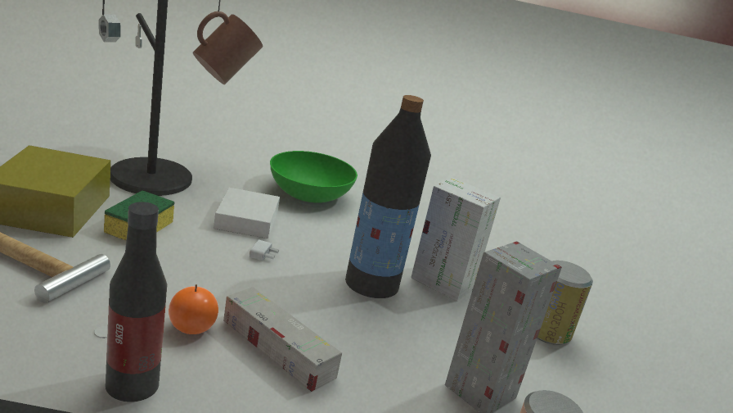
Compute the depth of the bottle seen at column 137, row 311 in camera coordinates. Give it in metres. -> 0.76 meters
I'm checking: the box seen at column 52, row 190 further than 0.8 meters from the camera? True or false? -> true
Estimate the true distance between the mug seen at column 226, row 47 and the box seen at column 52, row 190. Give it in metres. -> 0.40 meters
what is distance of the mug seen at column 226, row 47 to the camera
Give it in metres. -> 1.28 meters
